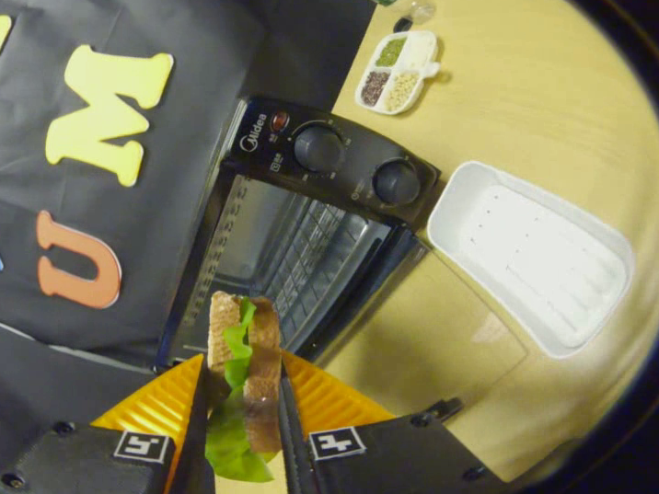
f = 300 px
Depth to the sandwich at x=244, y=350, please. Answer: 0.120 m
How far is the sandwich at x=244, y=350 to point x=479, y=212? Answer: 0.202 m
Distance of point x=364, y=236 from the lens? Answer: 0.283 m
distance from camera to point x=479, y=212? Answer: 0.215 m
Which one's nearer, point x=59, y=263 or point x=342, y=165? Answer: point x=342, y=165
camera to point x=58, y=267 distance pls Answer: 0.538 m
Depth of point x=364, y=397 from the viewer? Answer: 0.100 m
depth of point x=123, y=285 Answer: 0.636 m
